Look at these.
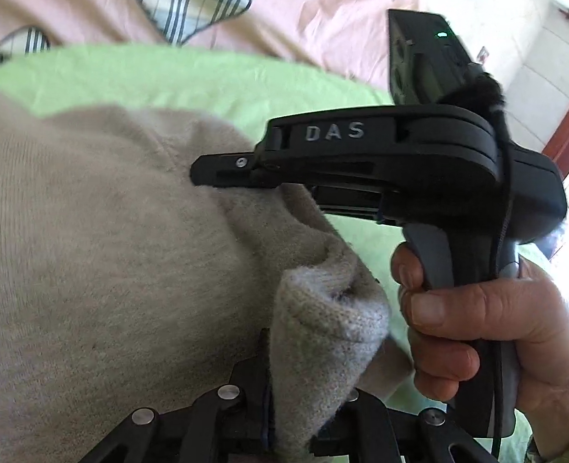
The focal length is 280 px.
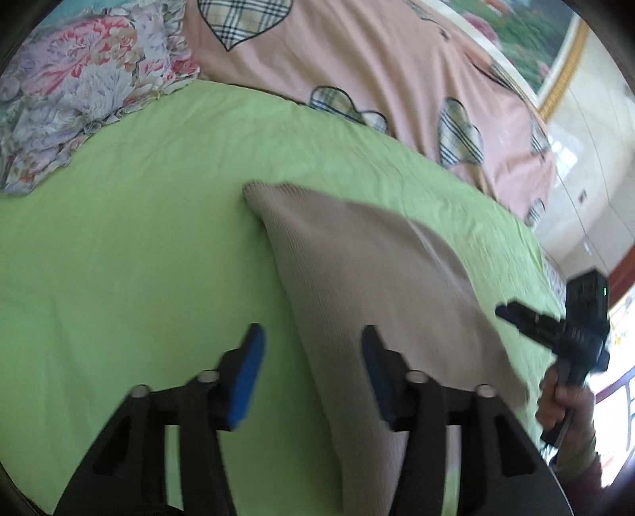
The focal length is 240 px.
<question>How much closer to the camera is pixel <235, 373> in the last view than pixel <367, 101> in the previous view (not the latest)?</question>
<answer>16.5 inches.</answer>
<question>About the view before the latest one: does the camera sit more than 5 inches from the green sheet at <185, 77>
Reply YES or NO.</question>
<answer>YES.</answer>
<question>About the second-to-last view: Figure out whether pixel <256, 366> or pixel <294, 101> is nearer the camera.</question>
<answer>Pixel <256, 366>.</answer>
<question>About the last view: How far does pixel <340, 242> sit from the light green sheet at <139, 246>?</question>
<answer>Approx. 6.9 inches.</answer>
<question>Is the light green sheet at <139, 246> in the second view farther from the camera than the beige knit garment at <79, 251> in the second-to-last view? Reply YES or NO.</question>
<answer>YES.</answer>
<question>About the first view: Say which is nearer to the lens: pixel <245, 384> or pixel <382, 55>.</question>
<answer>Pixel <245, 384>.</answer>
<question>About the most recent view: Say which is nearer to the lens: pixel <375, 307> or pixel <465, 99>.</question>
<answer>Pixel <375, 307>.</answer>
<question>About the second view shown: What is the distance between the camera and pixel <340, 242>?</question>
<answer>Approx. 8.1 inches.</answer>
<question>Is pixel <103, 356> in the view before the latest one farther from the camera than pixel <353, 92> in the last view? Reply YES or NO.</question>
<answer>NO.</answer>
